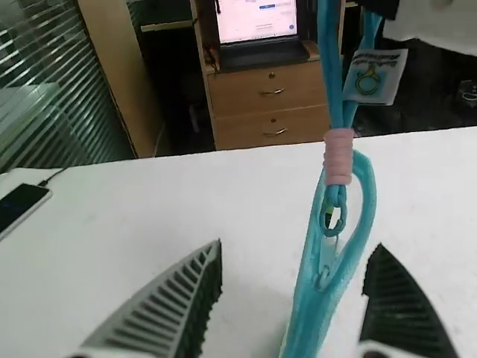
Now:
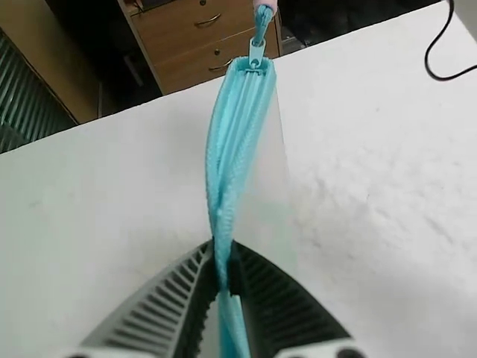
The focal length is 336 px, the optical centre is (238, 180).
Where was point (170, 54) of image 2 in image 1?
[231, 113]
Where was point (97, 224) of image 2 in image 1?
[140, 245]
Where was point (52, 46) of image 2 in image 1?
[134, 84]
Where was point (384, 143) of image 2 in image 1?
[415, 239]
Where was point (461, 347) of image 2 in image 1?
out of view
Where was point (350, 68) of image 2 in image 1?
[395, 164]
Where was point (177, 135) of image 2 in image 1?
[226, 185]
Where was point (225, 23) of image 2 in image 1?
[287, 97]
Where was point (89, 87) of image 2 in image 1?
[153, 124]
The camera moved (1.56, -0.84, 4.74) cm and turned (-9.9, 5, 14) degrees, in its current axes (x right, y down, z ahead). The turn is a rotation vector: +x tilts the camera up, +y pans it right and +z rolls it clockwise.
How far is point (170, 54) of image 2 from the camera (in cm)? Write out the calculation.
Match in image 1: (231, 113)
Lens distortion: small
Corrected for the turn = (231, 113) rotated by (9.9, -5, -14) degrees = (176, 57)
Parallax in x = 176 - 170 = 6 px, too small to triangulate
Estimated depth ≈ 125.7 cm
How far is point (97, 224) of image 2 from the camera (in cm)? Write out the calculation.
Match in image 1: (140, 245)
Lens distortion: small
Corrected for the turn = (140, 245) rotated by (9.9, -5, -14) degrees = (122, 213)
Parallax in x = 122 - 97 = 25 px
Pixels from centre = 122 - 238 = -116 px
Depth = (focal length · move right - pixels from centre · move ahead) / parallax = (336 · 1.56 - (-116) · 4.74) / 25 = (524.16 - (-549.84)) / 25 = 1074 / 25 = 43.0 cm
